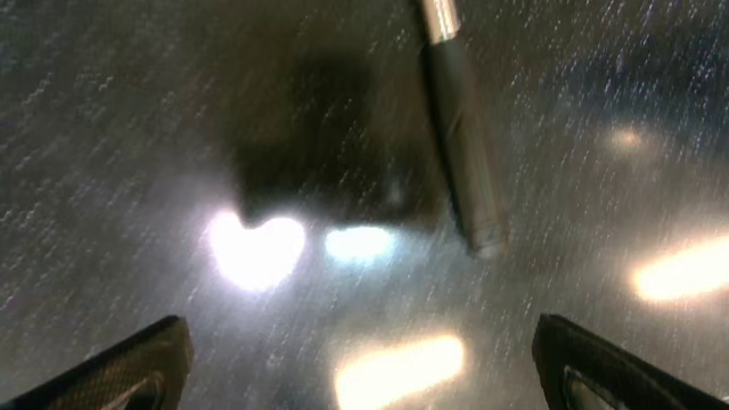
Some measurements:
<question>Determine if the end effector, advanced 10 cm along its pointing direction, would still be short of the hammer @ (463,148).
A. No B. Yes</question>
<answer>A</answer>
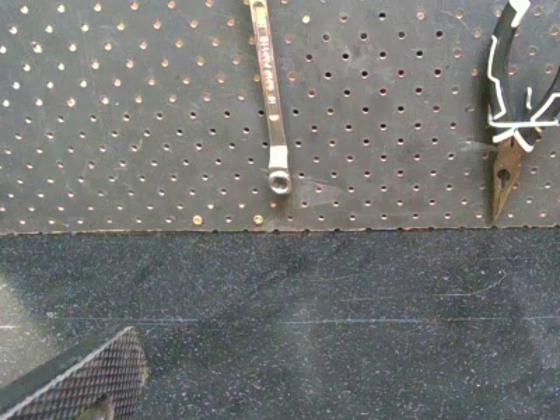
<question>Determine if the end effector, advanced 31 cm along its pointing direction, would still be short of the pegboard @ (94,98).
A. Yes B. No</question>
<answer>B</answer>
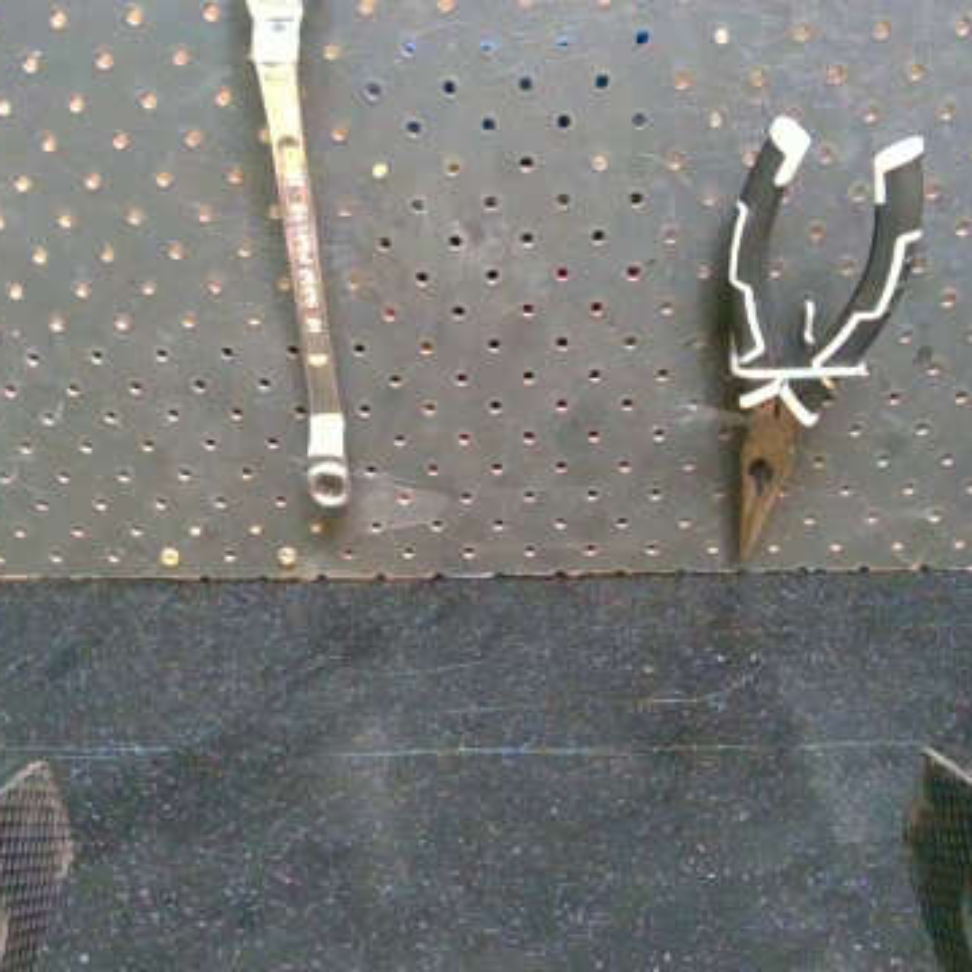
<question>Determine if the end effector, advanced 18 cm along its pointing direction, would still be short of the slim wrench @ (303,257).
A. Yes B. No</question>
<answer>A</answer>
